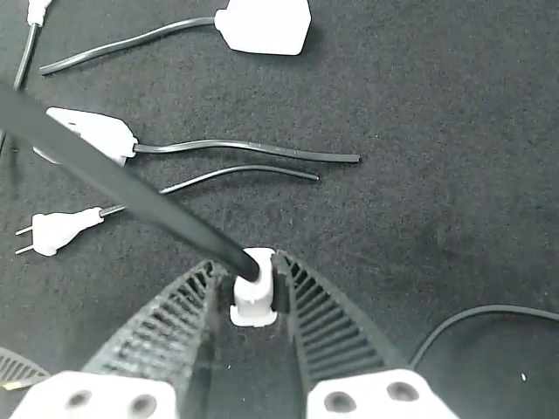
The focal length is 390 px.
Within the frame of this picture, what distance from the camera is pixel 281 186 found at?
0.214 meters

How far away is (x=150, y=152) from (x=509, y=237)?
0.646 feet

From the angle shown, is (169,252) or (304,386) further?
(169,252)

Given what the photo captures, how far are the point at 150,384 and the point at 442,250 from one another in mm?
154

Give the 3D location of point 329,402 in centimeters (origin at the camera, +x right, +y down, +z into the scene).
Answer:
(0.8, 3.7, 7.6)

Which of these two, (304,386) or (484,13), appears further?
(484,13)

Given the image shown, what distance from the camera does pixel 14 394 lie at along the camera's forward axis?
0.208 metres

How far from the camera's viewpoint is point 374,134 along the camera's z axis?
0.699 feet

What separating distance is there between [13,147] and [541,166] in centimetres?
30.7

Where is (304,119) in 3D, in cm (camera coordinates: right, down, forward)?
(0.9, -5.1, 22.3)

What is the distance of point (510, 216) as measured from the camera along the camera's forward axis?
19.0 cm

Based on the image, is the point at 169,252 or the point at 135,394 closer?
the point at 135,394

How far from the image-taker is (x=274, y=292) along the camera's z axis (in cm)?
12.1

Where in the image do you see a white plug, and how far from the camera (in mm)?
(254, 305), 119 mm

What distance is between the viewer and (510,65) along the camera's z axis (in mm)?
211

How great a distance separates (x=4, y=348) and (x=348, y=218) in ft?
0.660

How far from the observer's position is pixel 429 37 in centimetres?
22.4

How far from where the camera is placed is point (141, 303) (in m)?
0.210
